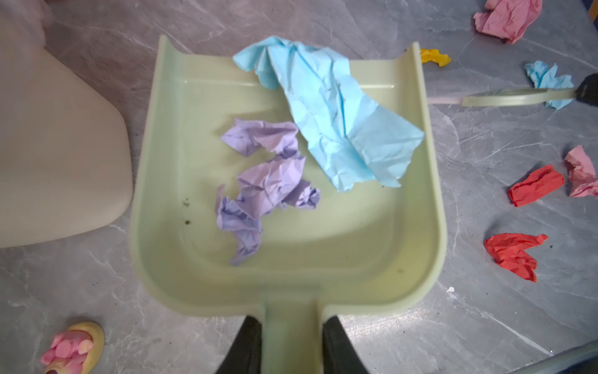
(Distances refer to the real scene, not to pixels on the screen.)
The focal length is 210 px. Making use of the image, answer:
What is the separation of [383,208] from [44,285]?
1.450 ft

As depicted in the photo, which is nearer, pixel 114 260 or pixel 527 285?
pixel 114 260

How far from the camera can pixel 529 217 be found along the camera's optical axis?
13.67 inches

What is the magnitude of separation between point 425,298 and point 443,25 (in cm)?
46.1

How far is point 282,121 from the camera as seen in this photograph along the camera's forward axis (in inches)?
4.71

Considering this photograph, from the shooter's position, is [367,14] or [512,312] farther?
[367,14]

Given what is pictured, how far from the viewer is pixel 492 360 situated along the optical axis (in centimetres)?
30.8

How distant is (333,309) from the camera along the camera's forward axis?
7.0 centimetres

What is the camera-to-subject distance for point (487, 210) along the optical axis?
34.4 cm

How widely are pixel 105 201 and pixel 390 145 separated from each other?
0.33 meters

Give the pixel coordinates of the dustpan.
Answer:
[355, 246]

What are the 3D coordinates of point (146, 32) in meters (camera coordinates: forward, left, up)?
(0.359, 0.248, 0.241)

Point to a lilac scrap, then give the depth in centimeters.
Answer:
[268, 181], 10.5 centimeters

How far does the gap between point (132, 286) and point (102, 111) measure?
22.5cm

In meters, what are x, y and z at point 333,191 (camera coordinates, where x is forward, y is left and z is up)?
(0.115, -0.023, -0.004)

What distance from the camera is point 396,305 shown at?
70 millimetres

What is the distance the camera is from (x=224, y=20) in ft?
1.22

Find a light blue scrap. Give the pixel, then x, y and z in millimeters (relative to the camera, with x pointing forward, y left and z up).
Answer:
(330, 110), at (116, -21, 38)

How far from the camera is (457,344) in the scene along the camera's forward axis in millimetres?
308

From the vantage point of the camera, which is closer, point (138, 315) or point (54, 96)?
point (54, 96)
